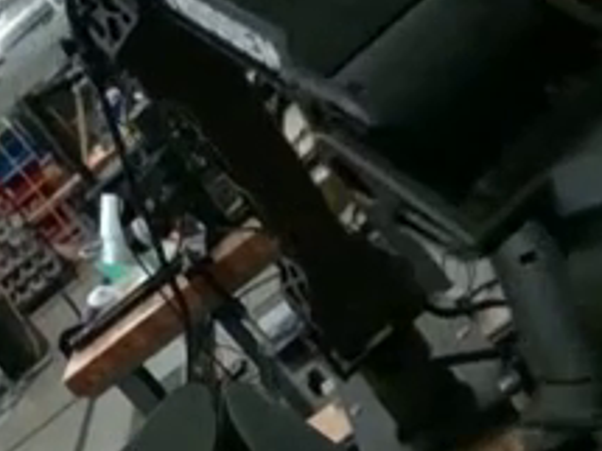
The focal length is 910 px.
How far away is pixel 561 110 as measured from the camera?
0.263m

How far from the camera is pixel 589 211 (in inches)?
9.74

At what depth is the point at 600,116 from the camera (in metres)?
0.254

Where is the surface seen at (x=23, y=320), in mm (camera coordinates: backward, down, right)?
(-5320, 578, -1690)

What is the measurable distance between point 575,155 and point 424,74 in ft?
0.155

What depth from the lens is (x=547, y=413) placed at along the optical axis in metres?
0.287

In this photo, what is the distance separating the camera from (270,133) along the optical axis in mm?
594

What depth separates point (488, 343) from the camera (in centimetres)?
69.1

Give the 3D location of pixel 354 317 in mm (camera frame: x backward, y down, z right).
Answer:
(-662, 67, 35)

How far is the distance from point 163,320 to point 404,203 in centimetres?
146.4

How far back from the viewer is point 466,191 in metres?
0.273

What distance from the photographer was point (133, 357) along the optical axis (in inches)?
67.06

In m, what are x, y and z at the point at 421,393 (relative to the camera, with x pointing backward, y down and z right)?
(-0.676, 0.123, 0.084)

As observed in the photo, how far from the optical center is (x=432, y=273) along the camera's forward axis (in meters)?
0.677

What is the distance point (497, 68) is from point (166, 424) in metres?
0.199
